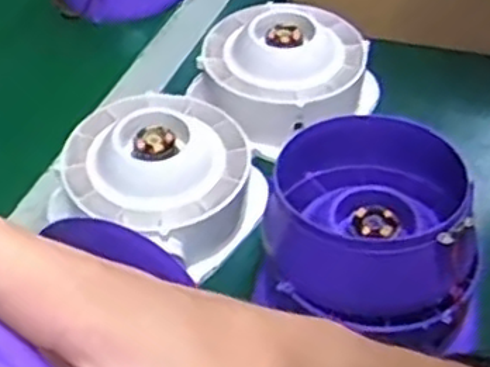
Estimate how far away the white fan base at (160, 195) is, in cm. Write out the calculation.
Endpoints: (67, 140), (261, 220)
Real size: about 14.7 cm
Apparent size = sqrt((261 - 67)^2 + (220 - 140)^2) = 210 px
Focal length: about 820 px
Distance = focal length * real size / apparent size = 820 * 14.7 / 210 = 57.4 cm
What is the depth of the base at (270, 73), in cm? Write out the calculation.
Endpoints: (186, 90), (379, 89)
Real size: about 15.4 cm
Apparent size = sqrt((379 - 186)^2 + (90 - 89)^2) = 193 px
Distance = focal length * real size / apparent size = 820 * 15.4 / 193 = 65.4 cm
